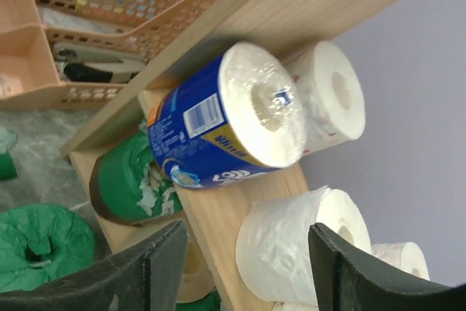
In this wrist-cam shot, is the white roll near (272, 246) on the left or the right side of the fingers?
=> The white roll near (272, 246)? right.
How far does the hand need to go straight ahead to be even with the white roll near (272, 246) (centimetres)?
=> Close to 6.5 cm.
Please find the distance between the green roll near (46, 242) and the gripper's fingertips. Measure in centimetres.
=> About 31.8 cm from the green roll near (46, 242).
